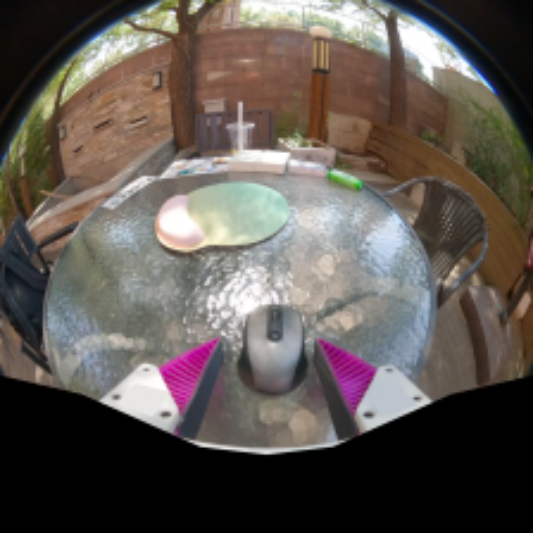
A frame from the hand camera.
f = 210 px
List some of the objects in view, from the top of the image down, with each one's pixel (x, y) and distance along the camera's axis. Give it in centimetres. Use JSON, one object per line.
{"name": "clear plastic cup", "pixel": [248, 127], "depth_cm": 53.7}
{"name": "wooden bench", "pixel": [210, 129], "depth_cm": 105.0}
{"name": "white planter box", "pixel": [320, 153], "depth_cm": 157.8}
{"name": "white box", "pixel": [248, 160], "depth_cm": 50.0}
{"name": "green marker", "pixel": [339, 177], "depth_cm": 46.8}
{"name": "green mouse pad", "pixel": [220, 212], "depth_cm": 35.4}
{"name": "gray computer mouse", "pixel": [274, 355], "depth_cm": 15.5}

